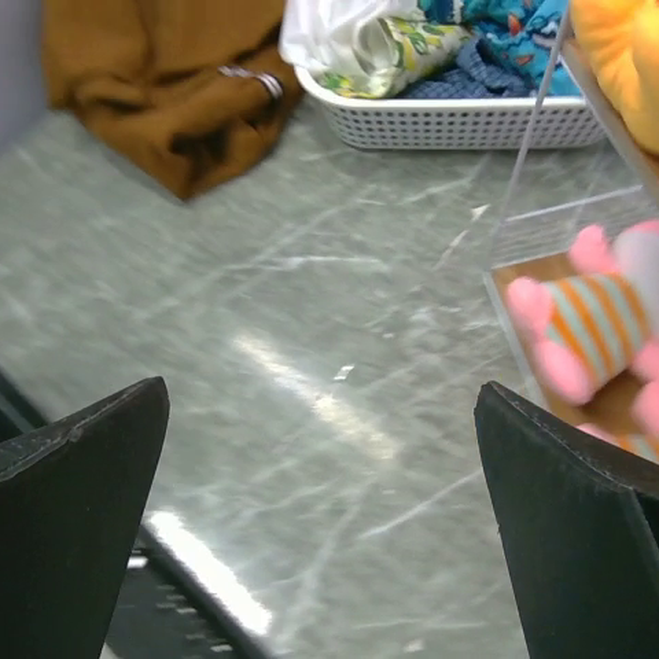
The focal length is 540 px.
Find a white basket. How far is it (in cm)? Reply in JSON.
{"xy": [364, 124], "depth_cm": 53.1}
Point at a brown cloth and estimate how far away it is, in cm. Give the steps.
Position in the image: (136, 67)
Edge pixels: (50, 99), (298, 99)
Size in the image = 298 - 50 = 248 px
True size ≈ 26.5 cm
Distance from the camera = focal length × true size / size in the image = 540 × 26.5 / 248 = 57.7 cm
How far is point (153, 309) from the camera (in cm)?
52.8
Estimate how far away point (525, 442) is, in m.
0.110
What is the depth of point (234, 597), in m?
0.411
